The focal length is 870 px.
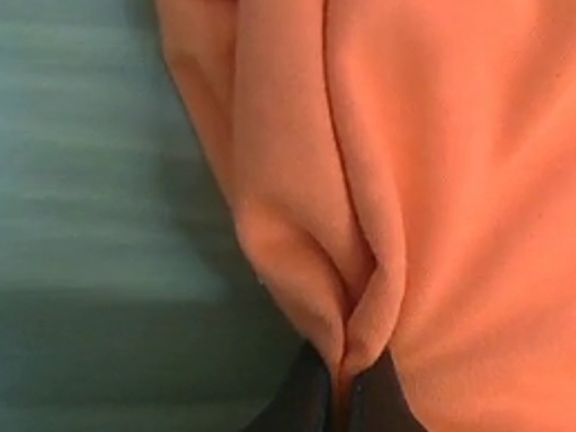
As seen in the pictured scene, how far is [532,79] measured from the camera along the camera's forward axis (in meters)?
0.147

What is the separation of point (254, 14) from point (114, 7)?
0.021 meters

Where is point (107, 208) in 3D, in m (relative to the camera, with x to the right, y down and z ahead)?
(-0.028, -0.001, 0.140)

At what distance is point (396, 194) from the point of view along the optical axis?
139 millimetres

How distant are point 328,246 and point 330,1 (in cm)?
3.8

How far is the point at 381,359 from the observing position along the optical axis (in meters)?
0.132

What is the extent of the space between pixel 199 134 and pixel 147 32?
17 millimetres

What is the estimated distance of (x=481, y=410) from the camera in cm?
15.3

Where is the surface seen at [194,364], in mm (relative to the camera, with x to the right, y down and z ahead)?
(-15, 25, 149)

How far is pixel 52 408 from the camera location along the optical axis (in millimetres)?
144

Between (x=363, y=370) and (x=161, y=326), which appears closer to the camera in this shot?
(x=363, y=370)

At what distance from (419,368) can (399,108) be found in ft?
0.146

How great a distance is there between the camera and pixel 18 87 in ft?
0.439

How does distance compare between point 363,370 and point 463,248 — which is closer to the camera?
point 363,370

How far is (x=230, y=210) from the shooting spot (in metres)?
0.144

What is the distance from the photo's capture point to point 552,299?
6.02 inches

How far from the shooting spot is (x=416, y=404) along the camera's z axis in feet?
0.488

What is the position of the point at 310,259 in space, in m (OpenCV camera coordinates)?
(0.004, 0.007, 0.137)
